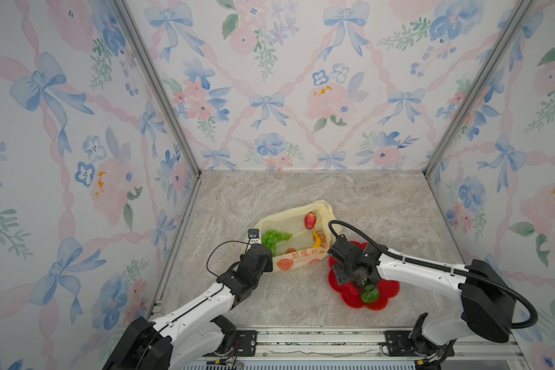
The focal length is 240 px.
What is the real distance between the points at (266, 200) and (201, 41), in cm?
64.3
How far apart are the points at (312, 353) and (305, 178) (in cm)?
73.9
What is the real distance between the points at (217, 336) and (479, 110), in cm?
117.1
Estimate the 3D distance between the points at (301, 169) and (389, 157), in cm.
44.3
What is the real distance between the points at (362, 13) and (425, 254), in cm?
87.8
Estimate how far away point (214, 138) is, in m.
1.116
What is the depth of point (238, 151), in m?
1.173
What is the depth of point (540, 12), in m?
0.685
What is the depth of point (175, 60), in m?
0.853
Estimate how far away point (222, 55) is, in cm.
84.7
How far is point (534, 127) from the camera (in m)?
0.705
